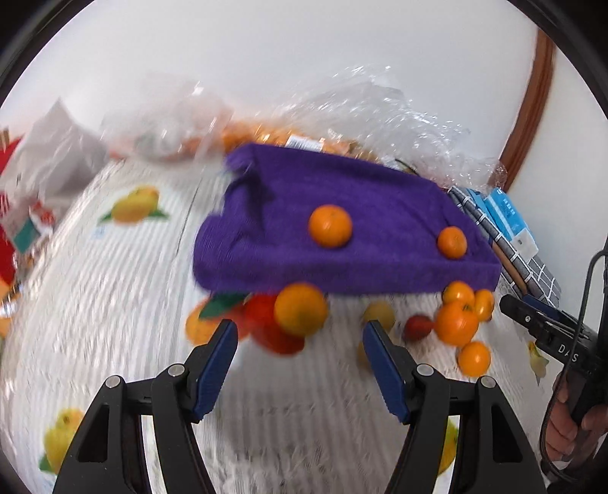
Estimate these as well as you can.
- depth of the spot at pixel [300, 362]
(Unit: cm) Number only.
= 14.3
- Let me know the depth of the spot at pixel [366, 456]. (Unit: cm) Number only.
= 10.3
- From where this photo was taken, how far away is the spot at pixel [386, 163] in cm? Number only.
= 35.4
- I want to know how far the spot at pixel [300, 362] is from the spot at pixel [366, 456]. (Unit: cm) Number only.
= 7.9
